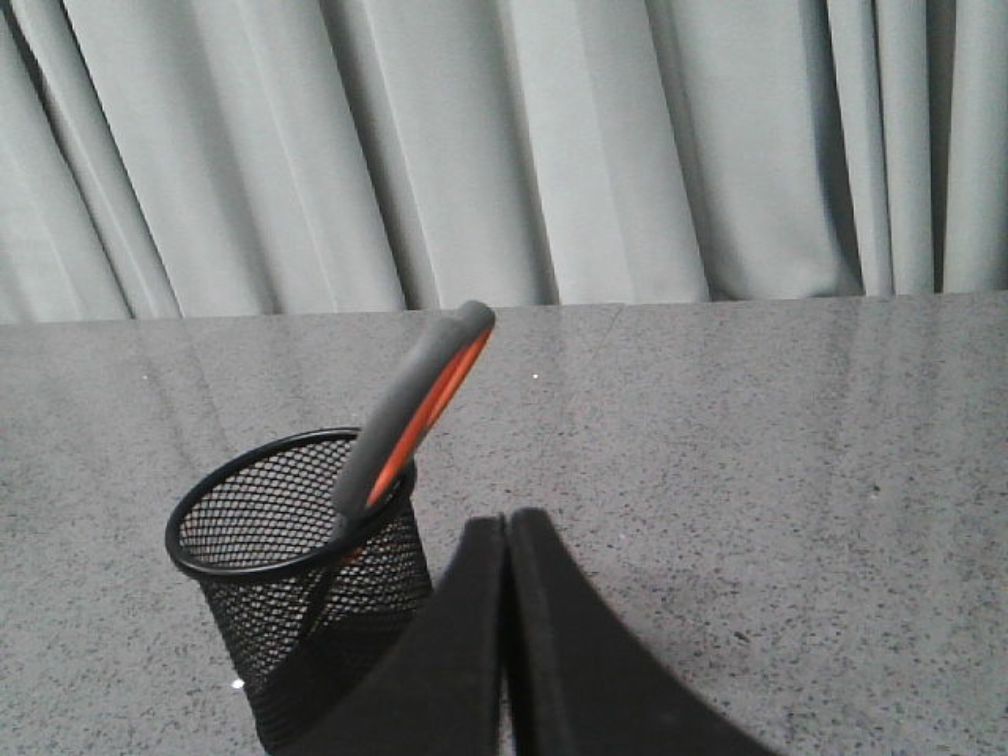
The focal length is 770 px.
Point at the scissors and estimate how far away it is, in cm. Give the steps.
Location: (413, 413)
Edges: (338, 515), (477, 303)
Size in pixels = √((477 - 338)² + (515 - 303)²) = 254 px
Actual size ≈ 7.1 cm
Distance = focal length · actual size / size in pixels = 770 · 7.1 / 254 = 21.5 cm
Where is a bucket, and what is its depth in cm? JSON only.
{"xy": [301, 585], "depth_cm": 24.0}
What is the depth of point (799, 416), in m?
0.447
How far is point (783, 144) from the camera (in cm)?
61.0
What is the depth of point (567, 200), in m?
0.651
